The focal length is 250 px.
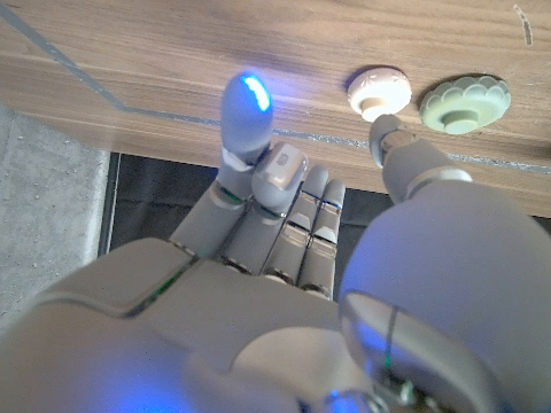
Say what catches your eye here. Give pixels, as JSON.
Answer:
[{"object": "cream ring", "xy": [378, 88]}]

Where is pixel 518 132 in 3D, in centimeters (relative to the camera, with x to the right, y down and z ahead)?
(24.7, -6.9, 24.4)

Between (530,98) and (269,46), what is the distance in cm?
21.2

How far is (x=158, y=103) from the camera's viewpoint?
1.052 feet

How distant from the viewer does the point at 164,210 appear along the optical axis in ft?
2.106

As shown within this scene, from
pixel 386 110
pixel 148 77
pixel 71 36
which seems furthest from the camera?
pixel 148 77

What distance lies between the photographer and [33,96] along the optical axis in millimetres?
364

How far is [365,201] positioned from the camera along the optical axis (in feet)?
1.927

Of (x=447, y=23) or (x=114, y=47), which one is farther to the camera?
(x=114, y=47)

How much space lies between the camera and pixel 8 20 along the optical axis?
22.2 cm

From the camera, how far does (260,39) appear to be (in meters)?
0.191

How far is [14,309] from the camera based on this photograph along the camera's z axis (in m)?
0.478

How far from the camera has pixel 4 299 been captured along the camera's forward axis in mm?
458

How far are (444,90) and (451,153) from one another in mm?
157

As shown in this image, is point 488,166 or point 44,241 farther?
point 44,241

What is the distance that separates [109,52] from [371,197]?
0.520m

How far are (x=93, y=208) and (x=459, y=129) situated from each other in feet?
2.372

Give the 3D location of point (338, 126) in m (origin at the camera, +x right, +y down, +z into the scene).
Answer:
(0.075, -0.087, 0.299)
